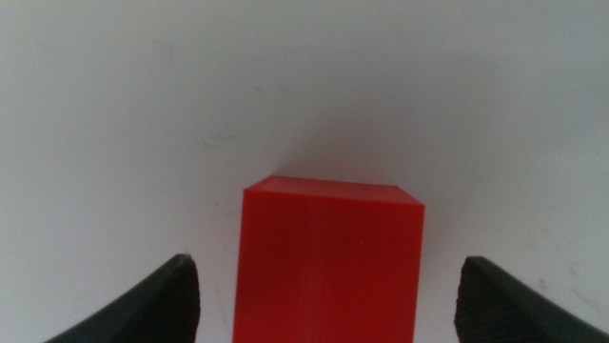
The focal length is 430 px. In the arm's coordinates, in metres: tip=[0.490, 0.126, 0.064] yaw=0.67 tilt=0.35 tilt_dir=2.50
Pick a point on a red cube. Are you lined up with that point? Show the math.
Red cube: pixel (333, 232)
Spot straight below the gripper: (328, 284)
Error right in the image: about 0.001 m
Error up in the image: about 0.014 m
Image right, in the arm's axes = (cos(yaw), sin(yaw)) = (cos(0.67), sin(0.67)) = (0.784, 0.621)
Image up, in the arm's axes = (-sin(yaw), cos(yaw)) = (-0.621, 0.784)
Move = error right * image right + error up * image up = 0.001 * (0.784, 0.621) + 0.014 * (-0.621, 0.784) = (-0.008, 0.012) m
New position = tip + move = (0.490, 0.126) + (-0.008, 0.012) = (0.482, 0.138) m
Distance to move = sqrt((-0.008)^2 + 0.012^2) = 0.014 m
Lined up (within 0.02 m)? 0.014 < 0.02, so yes
